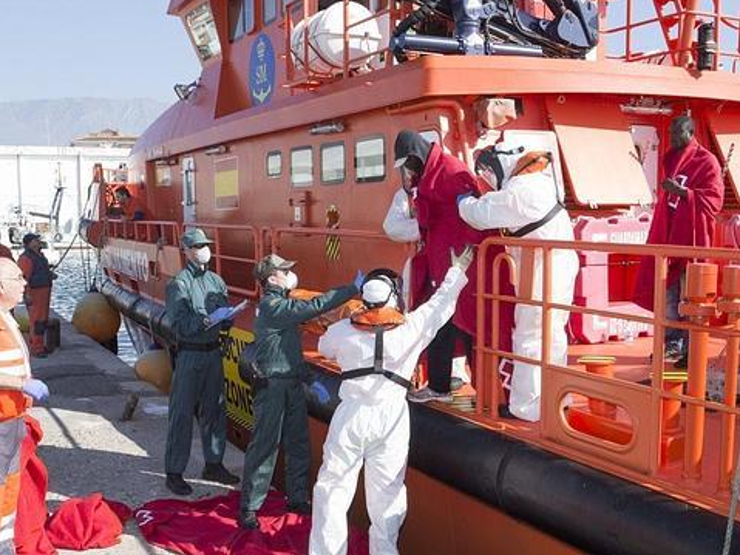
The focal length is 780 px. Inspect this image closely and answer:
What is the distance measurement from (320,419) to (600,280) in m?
2.07

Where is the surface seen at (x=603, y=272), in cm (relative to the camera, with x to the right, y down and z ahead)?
(153, -3, 511)

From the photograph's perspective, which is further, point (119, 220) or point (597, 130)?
point (119, 220)

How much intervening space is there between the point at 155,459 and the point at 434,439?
2760 mm

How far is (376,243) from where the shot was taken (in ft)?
18.0

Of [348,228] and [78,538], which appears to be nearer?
[78,538]

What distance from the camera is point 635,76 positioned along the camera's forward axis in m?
5.11

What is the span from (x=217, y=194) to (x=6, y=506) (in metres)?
4.92

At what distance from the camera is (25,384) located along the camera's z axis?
3.68 m

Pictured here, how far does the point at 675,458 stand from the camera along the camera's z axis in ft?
10.7

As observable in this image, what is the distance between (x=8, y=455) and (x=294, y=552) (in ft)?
5.24

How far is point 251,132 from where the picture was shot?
7014mm

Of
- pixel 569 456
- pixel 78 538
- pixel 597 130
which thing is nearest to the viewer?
pixel 569 456

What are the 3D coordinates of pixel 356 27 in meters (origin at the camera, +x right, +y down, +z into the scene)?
(-0.10, -1.85, 5.79)

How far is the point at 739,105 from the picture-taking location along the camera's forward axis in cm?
593

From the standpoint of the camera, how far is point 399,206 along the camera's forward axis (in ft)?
14.8

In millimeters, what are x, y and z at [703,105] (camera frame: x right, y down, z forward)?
(2499, -1284, 5851)

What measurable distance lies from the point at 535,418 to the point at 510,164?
1307mm

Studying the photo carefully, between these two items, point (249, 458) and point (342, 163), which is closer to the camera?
point (249, 458)

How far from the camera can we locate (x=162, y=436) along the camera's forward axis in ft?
21.3

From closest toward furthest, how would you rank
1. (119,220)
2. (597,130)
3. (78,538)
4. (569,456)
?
(569,456)
(78,538)
(597,130)
(119,220)

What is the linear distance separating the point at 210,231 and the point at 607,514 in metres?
6.28

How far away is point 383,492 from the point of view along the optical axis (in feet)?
12.6
